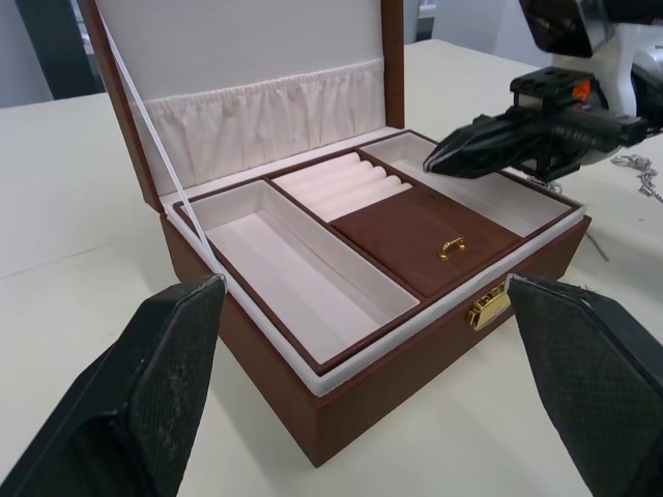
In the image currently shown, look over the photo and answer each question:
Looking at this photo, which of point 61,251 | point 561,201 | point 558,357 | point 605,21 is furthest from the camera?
point 61,251

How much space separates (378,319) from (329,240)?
5.6 centimetres

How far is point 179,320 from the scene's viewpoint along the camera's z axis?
72mm

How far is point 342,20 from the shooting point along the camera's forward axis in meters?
0.315

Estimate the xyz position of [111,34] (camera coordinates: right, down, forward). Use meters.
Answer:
(-0.126, -0.122, 0.231)

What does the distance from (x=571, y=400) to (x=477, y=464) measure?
13.6 centimetres

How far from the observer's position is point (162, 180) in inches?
10.65

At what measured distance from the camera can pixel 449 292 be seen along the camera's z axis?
0.196 meters

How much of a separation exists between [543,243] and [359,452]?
6.06 inches

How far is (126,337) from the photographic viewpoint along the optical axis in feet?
0.218

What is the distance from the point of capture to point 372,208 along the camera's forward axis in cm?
25.4

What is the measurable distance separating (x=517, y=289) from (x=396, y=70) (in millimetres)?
303

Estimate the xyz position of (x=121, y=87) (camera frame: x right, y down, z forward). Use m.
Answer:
(-0.117, -0.090, 0.227)

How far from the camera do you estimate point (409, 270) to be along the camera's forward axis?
0.207 metres

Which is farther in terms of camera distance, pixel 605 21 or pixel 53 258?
pixel 53 258

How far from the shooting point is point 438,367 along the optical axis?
0.216 meters

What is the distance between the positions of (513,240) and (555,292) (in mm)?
160

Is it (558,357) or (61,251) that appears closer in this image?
(558,357)

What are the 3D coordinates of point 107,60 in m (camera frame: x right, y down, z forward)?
(-0.120, -0.100, 0.216)

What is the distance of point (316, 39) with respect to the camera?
0.307 metres

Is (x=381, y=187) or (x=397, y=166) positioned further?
(x=397, y=166)

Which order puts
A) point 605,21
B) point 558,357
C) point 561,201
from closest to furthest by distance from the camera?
point 558,357 < point 605,21 < point 561,201

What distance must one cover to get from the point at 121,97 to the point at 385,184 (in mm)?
170
